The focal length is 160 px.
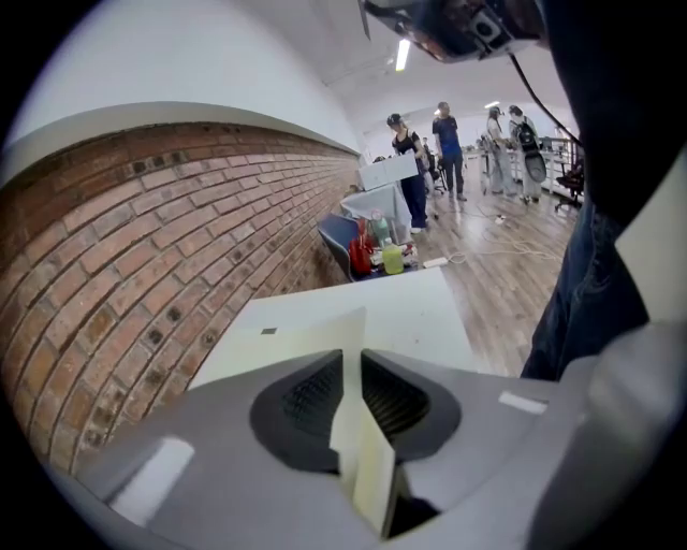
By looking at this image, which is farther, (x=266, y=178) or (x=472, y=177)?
(x=472, y=177)

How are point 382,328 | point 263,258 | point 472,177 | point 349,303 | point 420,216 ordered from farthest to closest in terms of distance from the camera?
point 472,177, point 420,216, point 263,258, point 349,303, point 382,328

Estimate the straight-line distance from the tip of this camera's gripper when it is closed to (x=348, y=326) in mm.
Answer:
196

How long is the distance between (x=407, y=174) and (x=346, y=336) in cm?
182.2

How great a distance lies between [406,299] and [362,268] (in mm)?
651

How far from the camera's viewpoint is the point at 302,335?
12.65 inches

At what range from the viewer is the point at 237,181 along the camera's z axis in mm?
551

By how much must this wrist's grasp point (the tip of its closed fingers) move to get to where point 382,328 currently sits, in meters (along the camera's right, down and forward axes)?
(0.055, 0.044, 0.159)

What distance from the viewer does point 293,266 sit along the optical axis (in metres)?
0.817

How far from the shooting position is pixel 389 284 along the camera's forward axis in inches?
13.57

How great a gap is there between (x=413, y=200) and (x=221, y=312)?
215.7 cm

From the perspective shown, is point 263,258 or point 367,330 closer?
point 367,330

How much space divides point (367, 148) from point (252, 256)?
4821mm

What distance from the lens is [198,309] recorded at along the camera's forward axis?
360 millimetres

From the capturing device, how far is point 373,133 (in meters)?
3.651

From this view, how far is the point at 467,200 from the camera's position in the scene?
2309mm

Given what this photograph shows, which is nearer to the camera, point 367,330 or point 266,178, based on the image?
point 367,330

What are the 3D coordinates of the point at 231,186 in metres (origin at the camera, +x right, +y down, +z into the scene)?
(-0.464, -0.347, 0.520)

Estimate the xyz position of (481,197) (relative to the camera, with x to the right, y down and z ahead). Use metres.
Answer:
(2.423, -1.361, 2.239)

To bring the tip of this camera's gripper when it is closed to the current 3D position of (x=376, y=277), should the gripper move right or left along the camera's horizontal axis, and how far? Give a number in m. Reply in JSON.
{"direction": "right", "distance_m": 0.163}

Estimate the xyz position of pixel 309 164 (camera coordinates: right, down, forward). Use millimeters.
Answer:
(-315, -918, 1204)

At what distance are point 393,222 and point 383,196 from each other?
31.9 centimetres

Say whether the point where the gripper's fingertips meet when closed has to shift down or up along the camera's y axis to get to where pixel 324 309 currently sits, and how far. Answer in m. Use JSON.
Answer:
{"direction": "down", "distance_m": 0.032}

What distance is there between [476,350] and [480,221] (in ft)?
5.790

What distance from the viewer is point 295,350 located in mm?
295

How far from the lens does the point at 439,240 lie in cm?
169.9

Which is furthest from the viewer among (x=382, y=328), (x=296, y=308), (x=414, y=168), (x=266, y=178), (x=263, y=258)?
(x=414, y=168)
